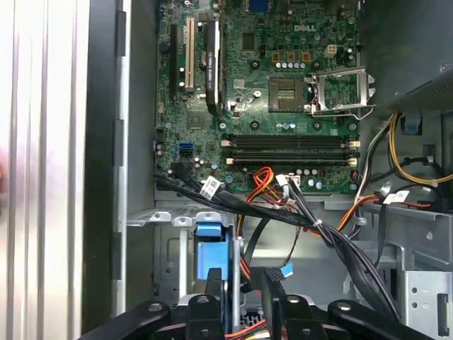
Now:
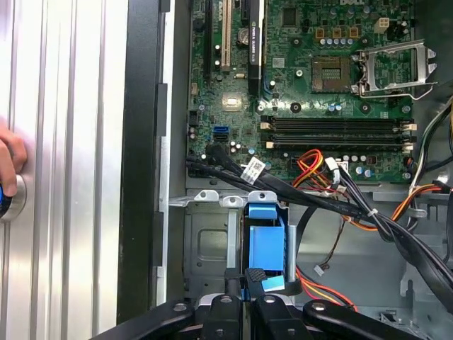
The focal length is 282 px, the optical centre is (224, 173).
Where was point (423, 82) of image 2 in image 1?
[365, 104]
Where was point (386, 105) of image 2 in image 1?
[336, 123]
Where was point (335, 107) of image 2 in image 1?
[290, 125]
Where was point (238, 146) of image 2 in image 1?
[201, 161]
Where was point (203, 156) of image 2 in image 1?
[169, 171]
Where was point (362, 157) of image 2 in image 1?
[313, 171]
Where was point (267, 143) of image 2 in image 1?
[228, 159]
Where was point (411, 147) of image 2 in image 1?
[355, 162]
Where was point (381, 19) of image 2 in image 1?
[330, 46]
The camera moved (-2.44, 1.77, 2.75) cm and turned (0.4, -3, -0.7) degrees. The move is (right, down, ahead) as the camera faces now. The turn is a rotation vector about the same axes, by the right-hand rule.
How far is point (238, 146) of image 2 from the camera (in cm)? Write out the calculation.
Match in image 1: (201, 161)
Lens distortion: small
With the camera's turn undone = (201, 161) rotated by (-0.4, 3, 0.7) degrees = (216, 163)
Disparity in x = 216 - 238 = -22 px
Pixels from centre = 216 - 224 = -8 px
Depth = (focal length * move right - pixels from centre * move ahead) / disparity = (282 * (-2.44) - (-8) * 2.75) / (-22) = (-688.08 - (-22)) / (-22) = -666.08 / (-22) = 30.3 cm
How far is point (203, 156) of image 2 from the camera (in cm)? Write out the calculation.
Match in image 1: (169, 171)
Lens distortion: small
With the camera's turn undone = (169, 171) rotated by (-0.4, 3, 0.7) degrees = (184, 172)
Disparity in x = 184 - 203 = -19 px
Pixels from centre = 184 - 224 = -40 px
Depth = (focal length * move right - pixels from centre * move ahead) / disparity = (282 * (-2.44) - (-40) * 2.75) / (-19) = (-688.08 - (-110)) / (-19) = -578.08 / (-19) = 30.4 cm
